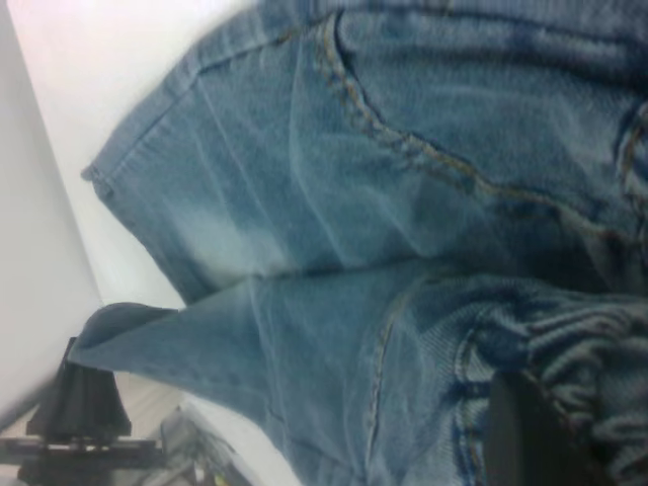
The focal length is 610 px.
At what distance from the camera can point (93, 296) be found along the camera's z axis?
3.021 ft

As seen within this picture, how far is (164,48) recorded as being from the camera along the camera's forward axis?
0.936 ft

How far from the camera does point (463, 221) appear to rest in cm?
19.0

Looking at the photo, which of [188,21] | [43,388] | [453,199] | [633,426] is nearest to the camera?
[633,426]

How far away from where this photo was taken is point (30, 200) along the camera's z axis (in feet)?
2.102

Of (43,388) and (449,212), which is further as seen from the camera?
(43,388)

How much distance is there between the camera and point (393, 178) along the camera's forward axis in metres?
0.201

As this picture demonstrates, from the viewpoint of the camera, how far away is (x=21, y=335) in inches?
32.65

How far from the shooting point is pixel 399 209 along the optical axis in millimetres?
208

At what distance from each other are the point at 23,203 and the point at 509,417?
0.632m

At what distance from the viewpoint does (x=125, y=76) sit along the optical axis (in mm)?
337

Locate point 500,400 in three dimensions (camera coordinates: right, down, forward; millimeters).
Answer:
(33, 27, 111)

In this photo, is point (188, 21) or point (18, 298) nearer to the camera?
point (188, 21)

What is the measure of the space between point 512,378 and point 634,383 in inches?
0.79

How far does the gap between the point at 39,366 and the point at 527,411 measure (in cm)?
95.6

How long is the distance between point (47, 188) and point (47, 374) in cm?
44.1

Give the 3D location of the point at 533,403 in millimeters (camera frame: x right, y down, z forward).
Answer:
(37, 27, 107)

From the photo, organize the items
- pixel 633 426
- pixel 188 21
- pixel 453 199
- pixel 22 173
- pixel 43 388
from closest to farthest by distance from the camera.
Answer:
pixel 633 426 → pixel 453 199 → pixel 188 21 → pixel 22 173 → pixel 43 388

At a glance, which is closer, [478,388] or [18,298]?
[478,388]

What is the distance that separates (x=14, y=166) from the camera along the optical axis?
1.915ft

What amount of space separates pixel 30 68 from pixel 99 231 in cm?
22.2

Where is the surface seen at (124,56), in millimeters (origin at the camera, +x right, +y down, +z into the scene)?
(-101, -100, 322)
